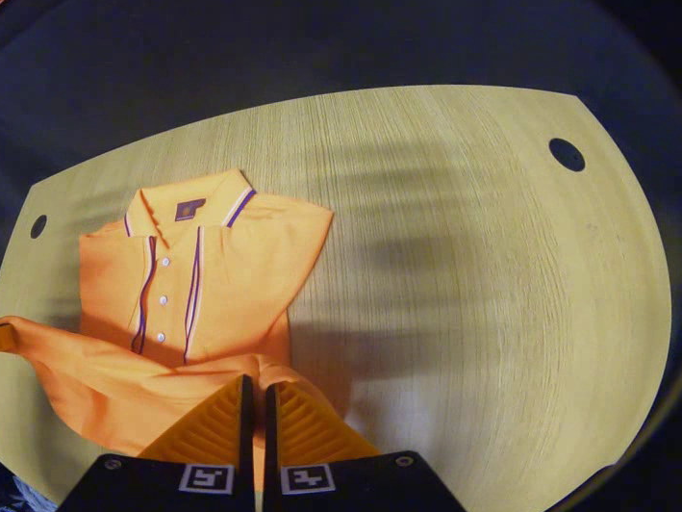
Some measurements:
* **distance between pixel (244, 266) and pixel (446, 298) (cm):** 18.6
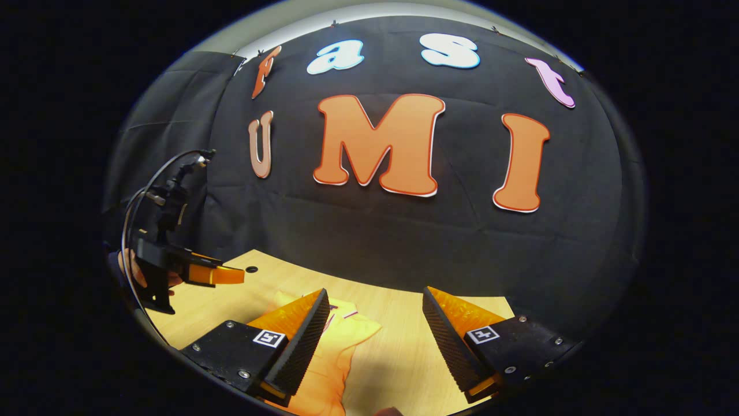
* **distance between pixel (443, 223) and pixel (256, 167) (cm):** 69.0
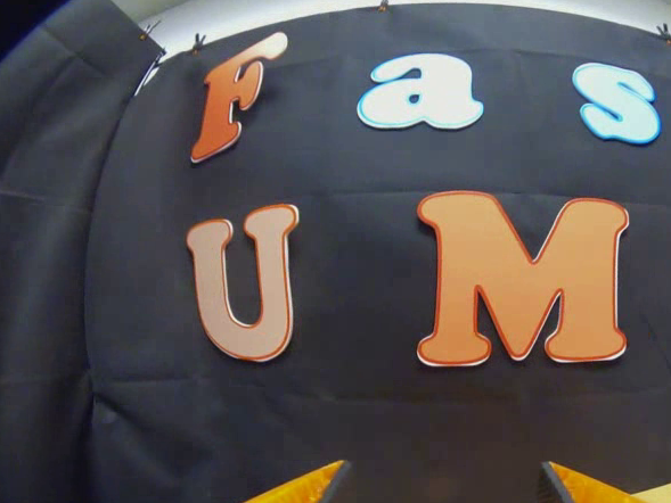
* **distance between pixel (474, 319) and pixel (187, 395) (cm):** 59.2
